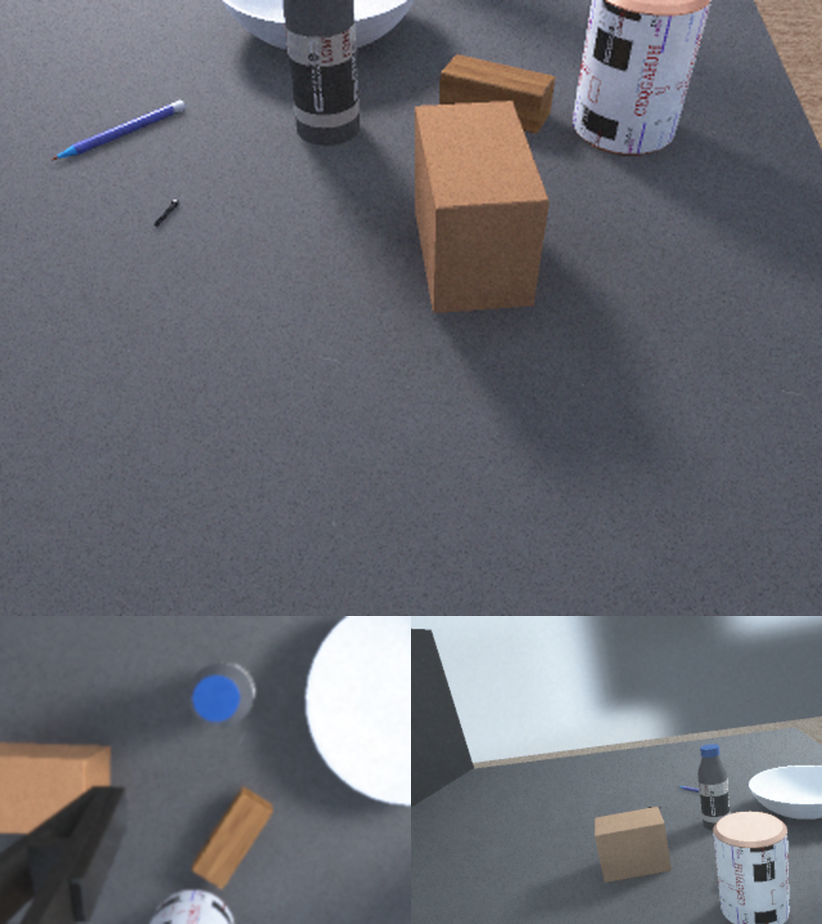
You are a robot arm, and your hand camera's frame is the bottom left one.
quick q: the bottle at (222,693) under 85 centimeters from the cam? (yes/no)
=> Yes
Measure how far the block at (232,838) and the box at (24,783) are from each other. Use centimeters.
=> Approx. 17.0 centimeters
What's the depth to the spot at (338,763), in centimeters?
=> Approx. 49.3 centimeters
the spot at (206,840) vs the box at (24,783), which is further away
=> The spot at (206,840)
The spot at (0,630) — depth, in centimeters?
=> Approx. 53.9 centimeters
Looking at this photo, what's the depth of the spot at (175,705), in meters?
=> Approx. 0.536 meters
